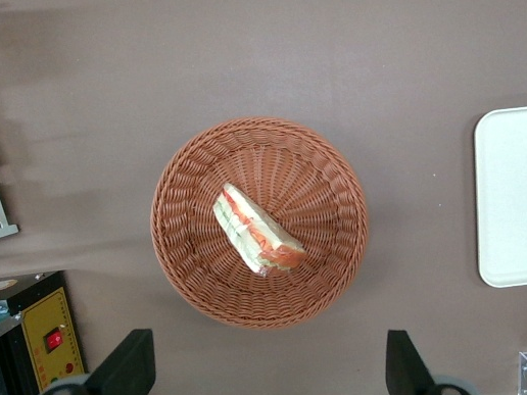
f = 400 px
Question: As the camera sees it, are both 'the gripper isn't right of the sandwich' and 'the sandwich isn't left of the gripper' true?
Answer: no

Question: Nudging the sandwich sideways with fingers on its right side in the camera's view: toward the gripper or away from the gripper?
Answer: away from the gripper

